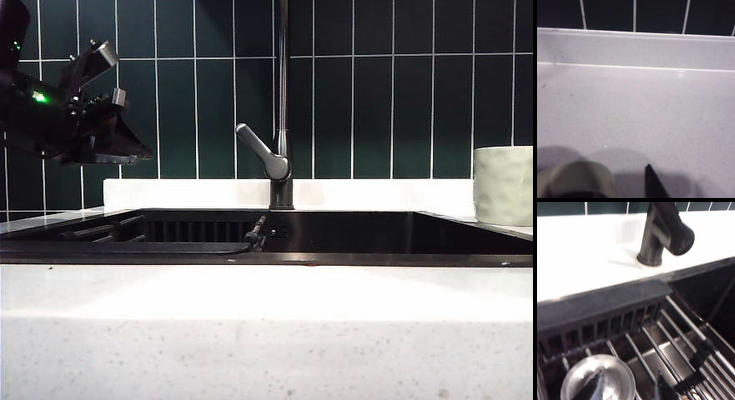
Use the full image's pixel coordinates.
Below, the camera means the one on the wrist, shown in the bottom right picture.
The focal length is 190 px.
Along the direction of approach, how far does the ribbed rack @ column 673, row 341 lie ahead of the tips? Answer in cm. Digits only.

17.4

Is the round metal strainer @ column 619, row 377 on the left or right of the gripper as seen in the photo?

left

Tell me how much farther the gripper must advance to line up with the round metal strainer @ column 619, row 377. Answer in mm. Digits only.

97

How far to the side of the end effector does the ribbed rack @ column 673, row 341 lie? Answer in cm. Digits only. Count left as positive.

-5.0

